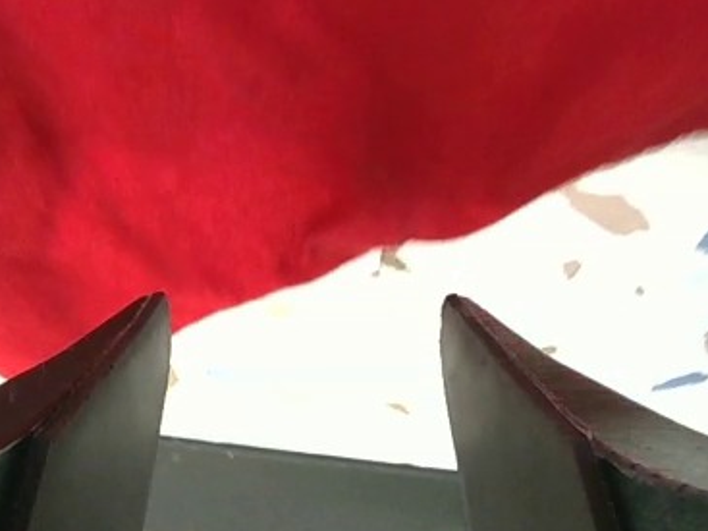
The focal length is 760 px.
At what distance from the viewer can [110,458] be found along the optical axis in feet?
0.342

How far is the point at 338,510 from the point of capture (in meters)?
0.286

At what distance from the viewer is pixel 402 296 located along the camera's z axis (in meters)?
0.202

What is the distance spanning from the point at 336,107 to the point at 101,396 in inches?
3.29

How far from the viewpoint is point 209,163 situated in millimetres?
169

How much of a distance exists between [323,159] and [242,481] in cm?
15.2

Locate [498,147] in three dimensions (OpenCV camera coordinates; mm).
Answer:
(31, -25, 163)

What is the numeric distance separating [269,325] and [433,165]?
0.074 m

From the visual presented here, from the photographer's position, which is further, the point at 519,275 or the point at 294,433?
the point at 294,433

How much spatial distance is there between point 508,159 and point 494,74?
0.068 ft

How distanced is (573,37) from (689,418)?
140 mm

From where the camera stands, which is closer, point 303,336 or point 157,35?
point 157,35

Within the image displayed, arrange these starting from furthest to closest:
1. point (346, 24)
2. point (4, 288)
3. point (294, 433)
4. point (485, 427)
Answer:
point (294, 433)
point (4, 288)
point (346, 24)
point (485, 427)

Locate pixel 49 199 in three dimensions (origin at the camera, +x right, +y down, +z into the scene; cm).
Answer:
(-7.3, -1.6, 17.7)

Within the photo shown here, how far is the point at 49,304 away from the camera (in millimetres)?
195

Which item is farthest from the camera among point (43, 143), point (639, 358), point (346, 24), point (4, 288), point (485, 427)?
point (639, 358)

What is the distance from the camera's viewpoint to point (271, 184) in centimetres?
17.3

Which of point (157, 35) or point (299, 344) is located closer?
point (157, 35)

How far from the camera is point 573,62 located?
0.149 meters

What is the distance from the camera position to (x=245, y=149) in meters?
0.166

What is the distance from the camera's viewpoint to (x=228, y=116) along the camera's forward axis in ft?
0.524

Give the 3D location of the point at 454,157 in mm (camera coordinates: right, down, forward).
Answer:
(22, -24, 165)

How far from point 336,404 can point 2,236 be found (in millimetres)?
113
